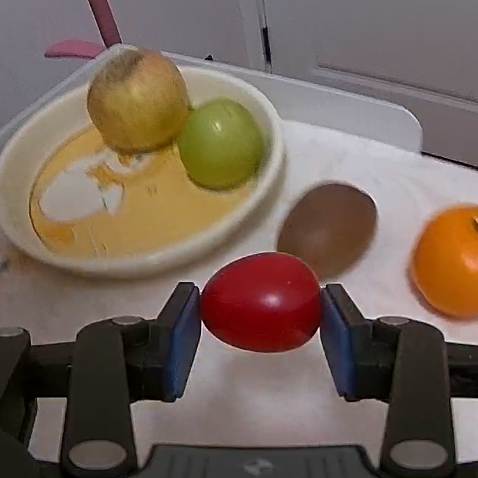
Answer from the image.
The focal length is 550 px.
Looking at the apple seen at column 221, row 144, how wide is it?
A) 28 mm
B) 54 mm
B
What is the distance between the camera and the tangerine seen at column 470, row 257?
A) 254 mm
B) 433 mm
C) 149 mm
D) 738 mm
A
